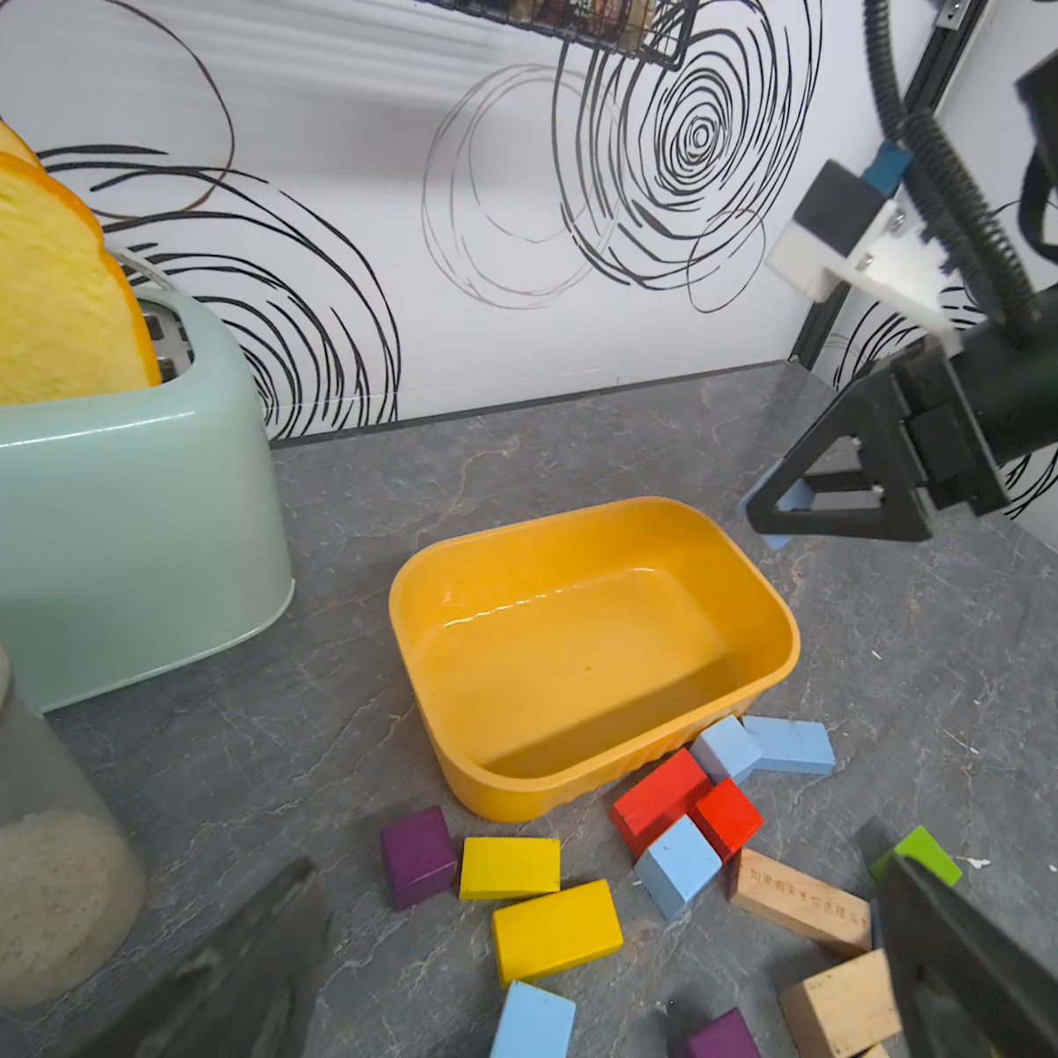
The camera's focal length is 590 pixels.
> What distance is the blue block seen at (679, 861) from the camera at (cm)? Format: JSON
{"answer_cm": 30}
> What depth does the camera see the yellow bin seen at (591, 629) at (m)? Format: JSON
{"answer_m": 0.43}
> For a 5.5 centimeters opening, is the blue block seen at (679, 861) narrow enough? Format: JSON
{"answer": true}
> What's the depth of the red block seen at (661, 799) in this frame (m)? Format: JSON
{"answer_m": 0.34}
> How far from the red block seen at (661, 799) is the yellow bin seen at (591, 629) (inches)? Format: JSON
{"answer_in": 5}
